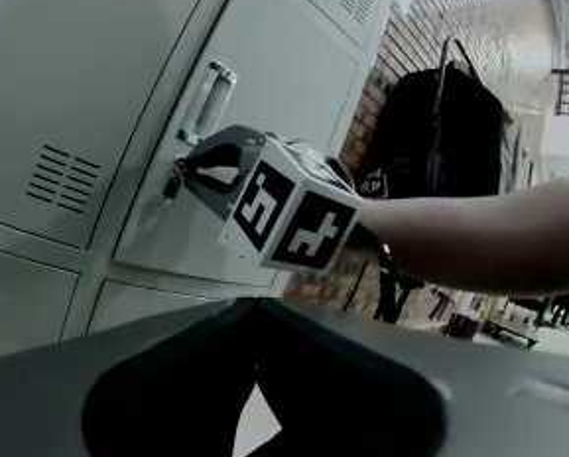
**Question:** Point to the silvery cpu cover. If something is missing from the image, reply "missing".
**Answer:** missing

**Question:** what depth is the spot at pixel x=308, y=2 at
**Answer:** Approximately 0.362 m

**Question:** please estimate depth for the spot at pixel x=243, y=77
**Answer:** Approximately 0.348 m

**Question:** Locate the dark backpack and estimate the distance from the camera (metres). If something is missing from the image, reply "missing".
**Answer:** x=436, y=130, 1.114 m

